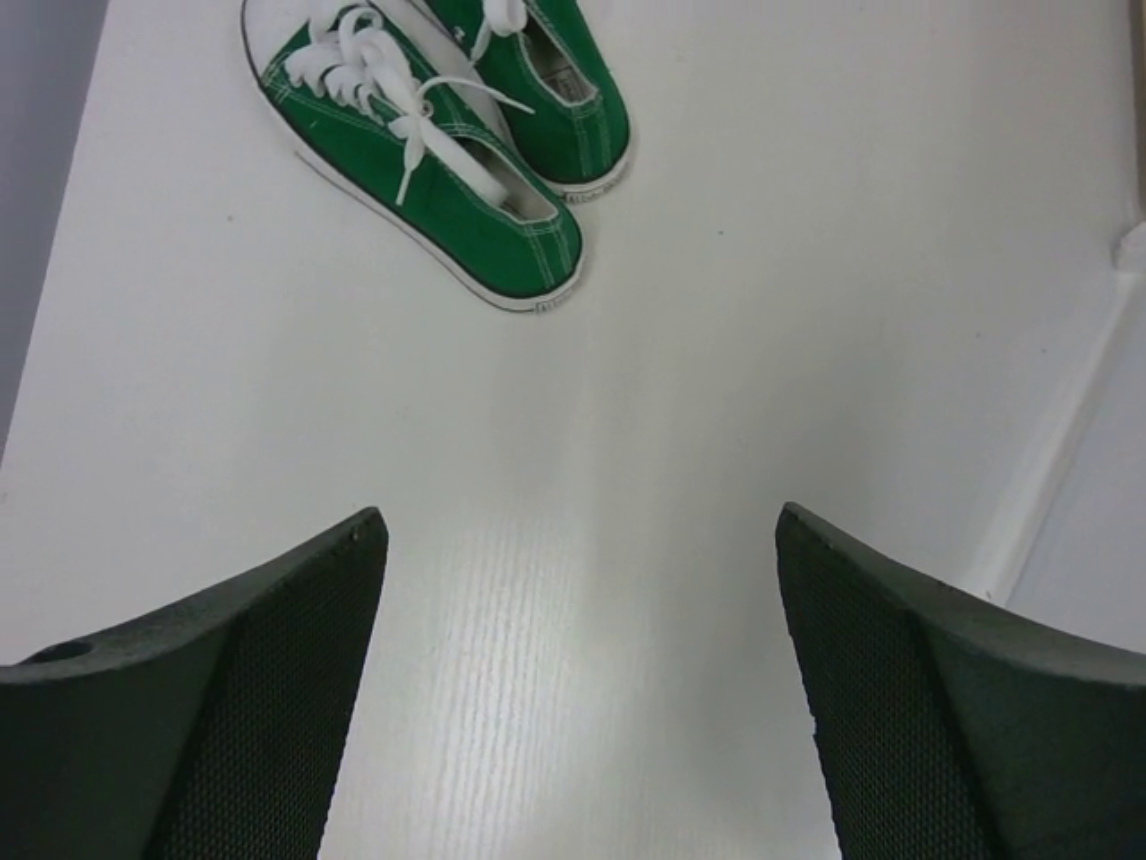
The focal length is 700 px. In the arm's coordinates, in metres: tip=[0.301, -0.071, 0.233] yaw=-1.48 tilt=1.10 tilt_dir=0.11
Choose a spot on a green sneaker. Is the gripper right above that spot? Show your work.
Green sneaker: at (367, 111)
Where the gripper would land: (596, 563)
Gap right in the picture ≈ -0.113 m
Gap up in the picture ≈ 0.220 m
Picture right, in the arm's axes = (cos(yaw), sin(yaw)) = (cos(-1.48), sin(-1.48)) = (0.091, -0.996)
Picture up, in the arm's axes = (-sin(yaw), cos(yaw)) = (0.996, 0.091)
Move = gap right · picture right + gap up · picture up = -0.113 · (0.091, -0.996) + 0.220 · (0.996, 0.091) = (0.209, 0.133) m
New position = tip + move = (0.301, -0.071) + (0.209, 0.133) = (0.510, 0.062) m
Distance to move = √(0.209² + 0.133²) = 0.248 m
Lined up (within 0.02 m)? 0.248 ≥ 0.02, so no
